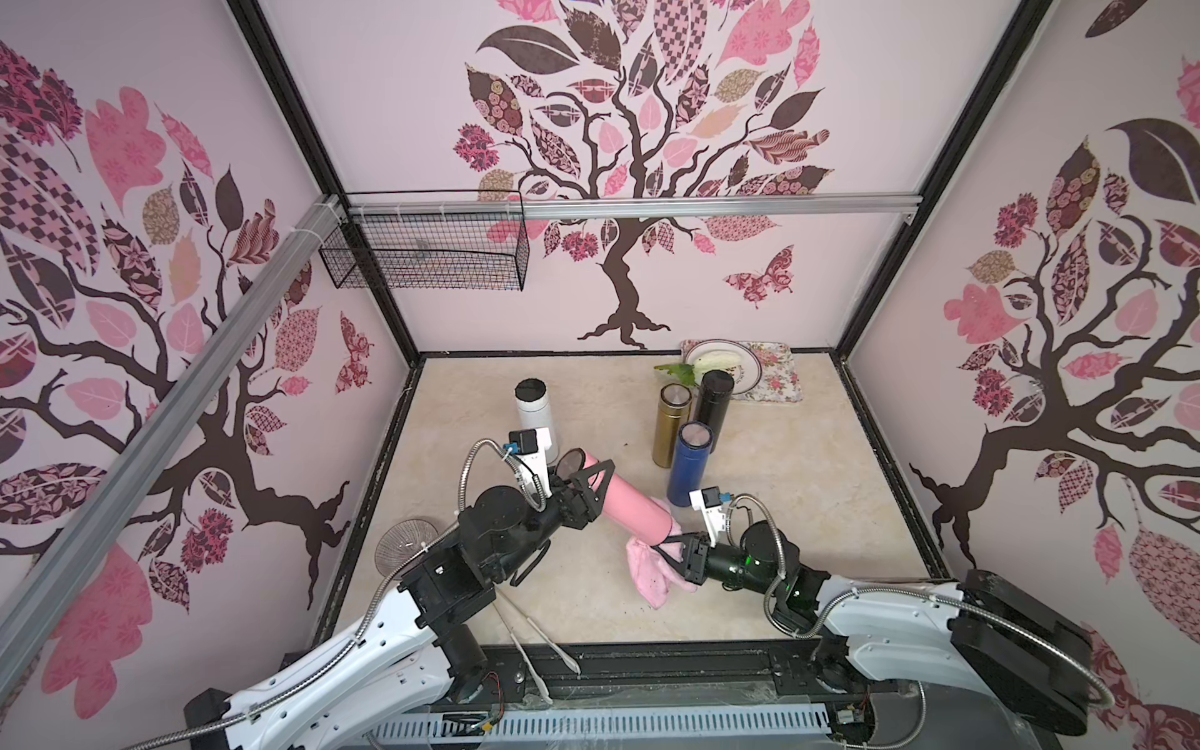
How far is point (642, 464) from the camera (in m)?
1.020
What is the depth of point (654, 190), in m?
0.947
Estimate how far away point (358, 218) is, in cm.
92.4
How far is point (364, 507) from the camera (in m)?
1.000
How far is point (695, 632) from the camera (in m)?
0.800
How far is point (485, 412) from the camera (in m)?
1.111
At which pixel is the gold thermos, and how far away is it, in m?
(675, 401), 0.853 m
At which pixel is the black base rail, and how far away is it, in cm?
(592, 676), 76.3 cm
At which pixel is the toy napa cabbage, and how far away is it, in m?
(705, 361), 1.155 m
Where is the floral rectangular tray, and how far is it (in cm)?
(780, 382), 117.5 cm
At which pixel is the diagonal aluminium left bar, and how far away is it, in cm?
(161, 439), 53.3 cm
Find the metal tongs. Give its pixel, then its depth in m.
(563, 654), 0.753 m
